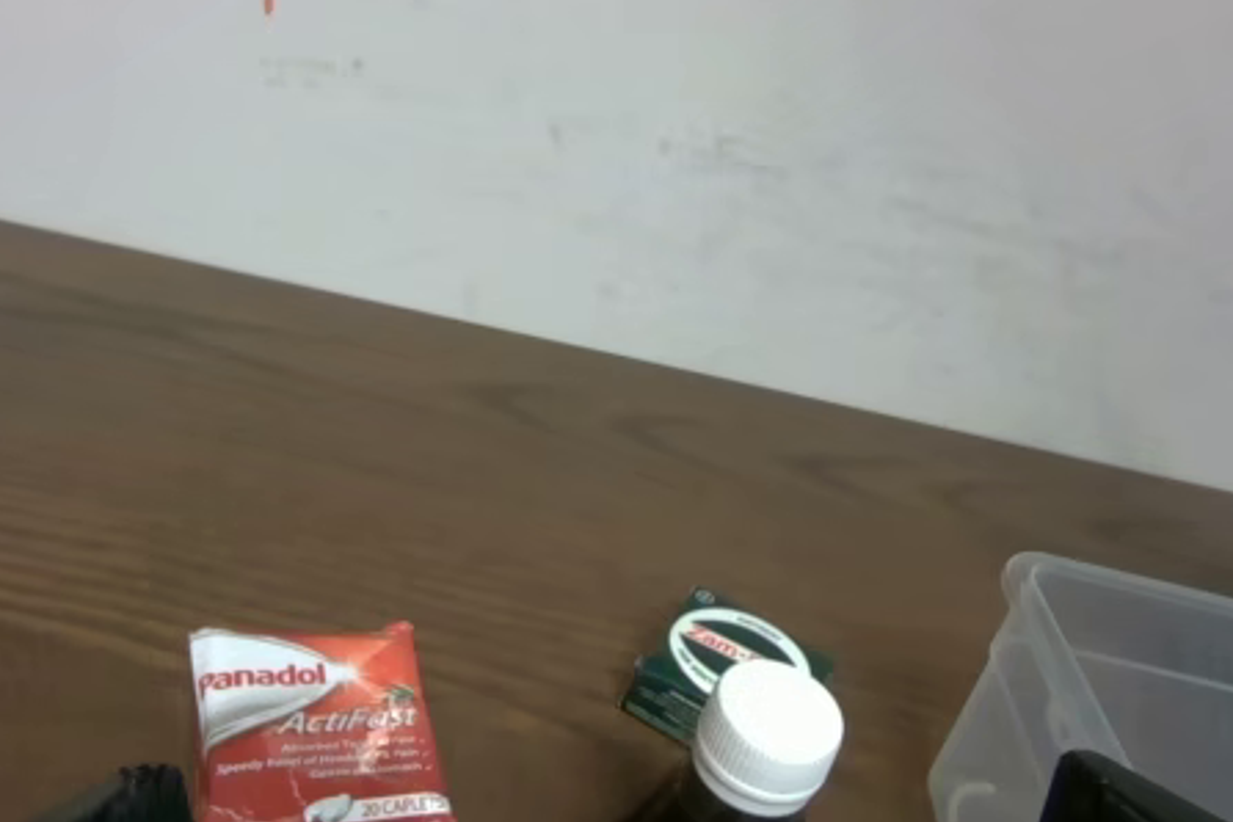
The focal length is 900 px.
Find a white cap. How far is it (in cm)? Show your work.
Location: (770, 718)
Opposite edges: (734, 803), (801, 670)
Span in pixels = sqrt((801 - 734)^2 + (803 - 670)^2) = 149 px
Actual span ≈ 3.3 cm
Depth = focal length * actual span / span in pixels = 900 * 3.3 / 149 = 19.9 cm
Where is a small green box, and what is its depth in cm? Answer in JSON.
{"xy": [715, 635], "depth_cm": 34.8}
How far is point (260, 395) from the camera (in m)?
0.469
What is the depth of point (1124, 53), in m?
0.512
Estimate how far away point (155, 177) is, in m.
0.561
